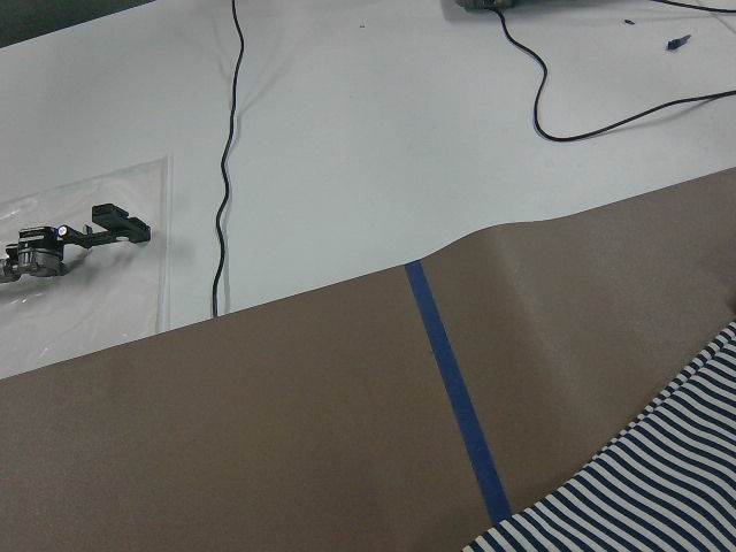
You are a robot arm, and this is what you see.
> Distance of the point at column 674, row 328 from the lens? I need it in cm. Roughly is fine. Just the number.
28
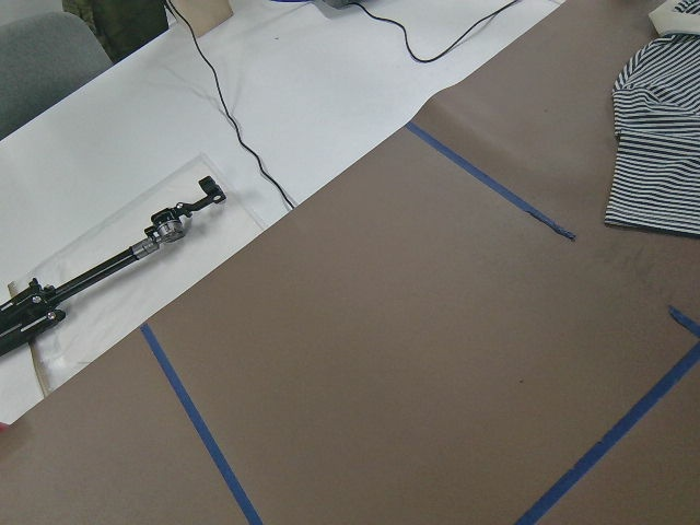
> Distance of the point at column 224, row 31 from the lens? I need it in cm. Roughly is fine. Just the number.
103
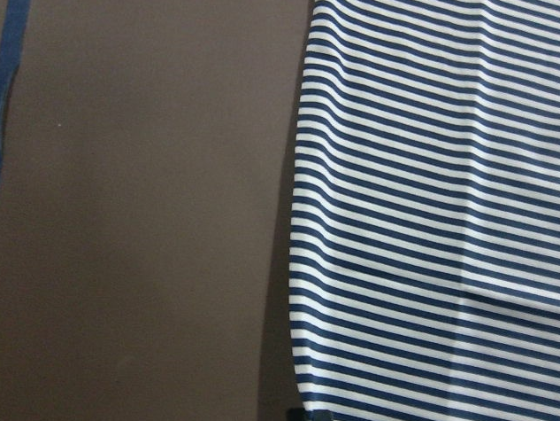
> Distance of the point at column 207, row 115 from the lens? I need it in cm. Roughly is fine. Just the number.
19
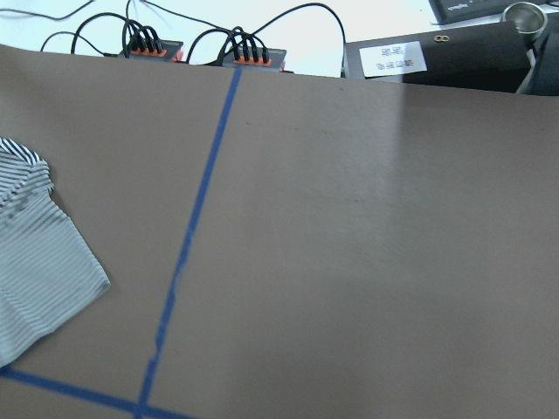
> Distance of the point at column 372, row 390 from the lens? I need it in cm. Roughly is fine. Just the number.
37
